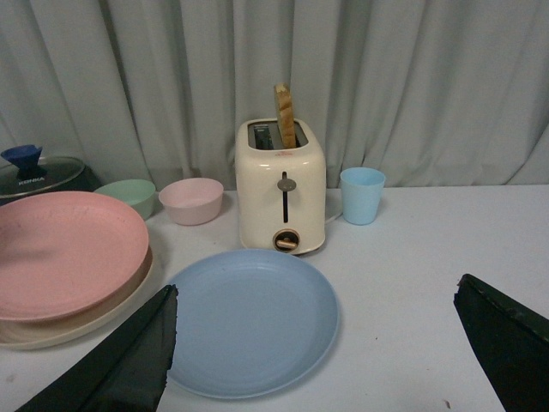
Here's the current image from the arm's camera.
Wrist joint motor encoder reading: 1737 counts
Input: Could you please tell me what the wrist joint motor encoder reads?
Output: The wrist joint motor encoder reads 1737 counts.
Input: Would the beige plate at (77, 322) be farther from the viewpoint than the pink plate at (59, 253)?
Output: No.
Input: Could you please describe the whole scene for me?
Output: Several kitchen items are set out on a white table in front of a pale grey curtain. A cream toaster with a piece of bread sticking out stands near the middle, with plates, bowls, a cup and a lidded pot around it. Two dark gripper fingers reach in from the lower left and right.
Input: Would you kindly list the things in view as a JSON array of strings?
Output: ["toaster", "blue plate", "pink plate", "beige plate", "pink bowl", "green bowl", "blue cup", "pot with a lid", "curtain", "white table", "gripper fingers"]
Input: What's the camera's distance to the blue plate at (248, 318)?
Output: 16.6 inches.
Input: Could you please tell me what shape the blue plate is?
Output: The blue plate is round.
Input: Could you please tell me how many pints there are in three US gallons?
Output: There are 24 US pints in three US gallons.
